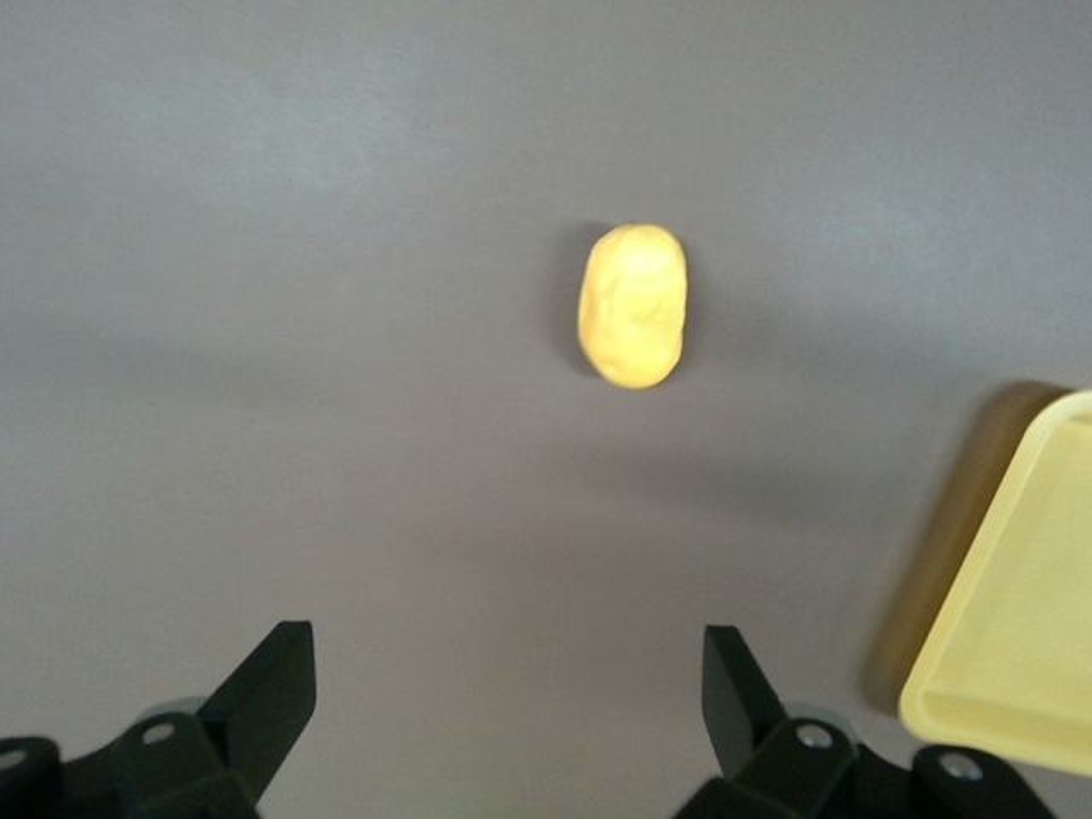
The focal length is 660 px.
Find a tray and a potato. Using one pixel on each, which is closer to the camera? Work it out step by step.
Tray: pixel (1010, 637), depth ≈ 45.3 cm
Potato: pixel (635, 306), depth ≈ 35.3 cm
Comparison: 35.3 < 45.3
Answer: potato
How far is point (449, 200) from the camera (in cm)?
38.9
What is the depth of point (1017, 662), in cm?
45.9
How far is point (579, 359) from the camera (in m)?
0.413
